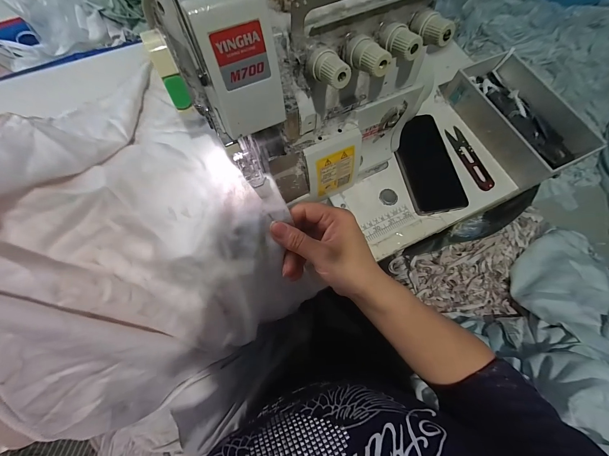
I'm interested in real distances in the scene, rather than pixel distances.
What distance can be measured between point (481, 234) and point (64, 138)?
54.7 centimetres

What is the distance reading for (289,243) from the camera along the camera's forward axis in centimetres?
24.1

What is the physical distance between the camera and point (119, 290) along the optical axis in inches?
8.62

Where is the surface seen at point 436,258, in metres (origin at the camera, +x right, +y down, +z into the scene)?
(0.364, 0.083, 0.710)

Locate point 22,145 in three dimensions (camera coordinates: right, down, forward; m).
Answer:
(-0.203, -0.059, 0.185)

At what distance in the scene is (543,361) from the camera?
19.43 inches

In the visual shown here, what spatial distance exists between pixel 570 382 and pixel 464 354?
0.350 meters

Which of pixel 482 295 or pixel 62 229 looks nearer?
pixel 62 229

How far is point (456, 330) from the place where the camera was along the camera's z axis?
295 millimetres

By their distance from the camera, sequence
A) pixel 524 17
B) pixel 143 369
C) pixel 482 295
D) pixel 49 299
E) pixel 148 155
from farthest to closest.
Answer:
pixel 524 17 > pixel 482 295 > pixel 143 369 > pixel 148 155 > pixel 49 299

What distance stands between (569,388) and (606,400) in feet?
0.174

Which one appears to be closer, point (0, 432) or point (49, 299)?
point (49, 299)

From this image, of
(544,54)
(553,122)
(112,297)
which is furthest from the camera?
(544,54)

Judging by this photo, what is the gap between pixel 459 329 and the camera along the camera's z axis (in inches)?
11.79

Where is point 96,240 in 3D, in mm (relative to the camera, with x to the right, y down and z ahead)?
(-184, 11, 227)

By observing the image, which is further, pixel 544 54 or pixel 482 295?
pixel 544 54

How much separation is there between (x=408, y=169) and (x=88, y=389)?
19.77 inches

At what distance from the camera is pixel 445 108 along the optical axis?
439 millimetres

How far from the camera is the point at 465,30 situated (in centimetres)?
161.1

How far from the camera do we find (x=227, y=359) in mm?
453

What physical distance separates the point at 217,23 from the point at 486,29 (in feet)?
6.837

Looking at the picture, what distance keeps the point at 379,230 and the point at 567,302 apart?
59.0 centimetres

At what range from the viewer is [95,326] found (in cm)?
20.6
